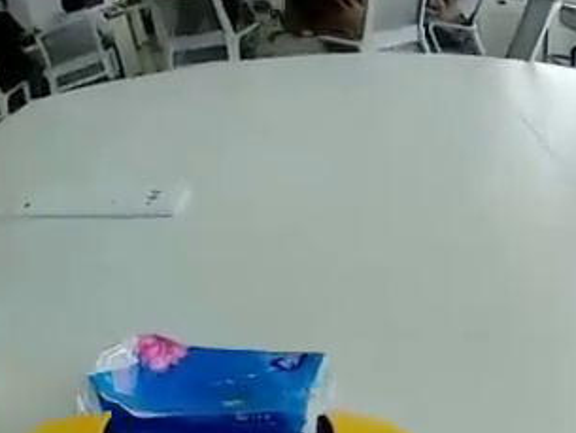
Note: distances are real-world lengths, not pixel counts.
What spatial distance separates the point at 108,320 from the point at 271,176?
235 millimetres

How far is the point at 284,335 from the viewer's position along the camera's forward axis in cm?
26.4

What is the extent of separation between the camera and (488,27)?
2.53 meters

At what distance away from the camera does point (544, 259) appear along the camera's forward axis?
0.29 meters

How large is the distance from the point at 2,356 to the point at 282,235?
0.27 meters

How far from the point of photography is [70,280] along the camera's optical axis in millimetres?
326

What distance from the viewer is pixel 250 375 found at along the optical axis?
0.23m

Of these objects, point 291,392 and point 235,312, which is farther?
point 235,312

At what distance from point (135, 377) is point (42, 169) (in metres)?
0.48

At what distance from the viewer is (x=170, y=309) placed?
0.954 ft

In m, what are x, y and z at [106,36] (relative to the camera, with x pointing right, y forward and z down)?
(-1.323, 2.613, -1.418)

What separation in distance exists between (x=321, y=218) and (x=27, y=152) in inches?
23.37

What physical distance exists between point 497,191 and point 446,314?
0.18 metres

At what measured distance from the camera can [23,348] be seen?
260 mm

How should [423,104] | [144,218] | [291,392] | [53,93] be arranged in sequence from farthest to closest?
[53,93] > [423,104] > [144,218] > [291,392]

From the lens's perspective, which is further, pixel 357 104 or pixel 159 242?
pixel 357 104

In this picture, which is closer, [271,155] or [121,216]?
[121,216]

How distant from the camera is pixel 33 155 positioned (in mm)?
612

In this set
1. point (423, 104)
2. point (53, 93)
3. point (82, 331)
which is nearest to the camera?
point (82, 331)

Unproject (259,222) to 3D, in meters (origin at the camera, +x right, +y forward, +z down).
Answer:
(-0.026, 0.372, 0.005)

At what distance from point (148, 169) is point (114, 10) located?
128.84 inches

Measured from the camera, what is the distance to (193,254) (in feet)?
1.13

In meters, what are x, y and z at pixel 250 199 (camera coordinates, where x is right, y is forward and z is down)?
(-0.038, 0.406, -0.017)
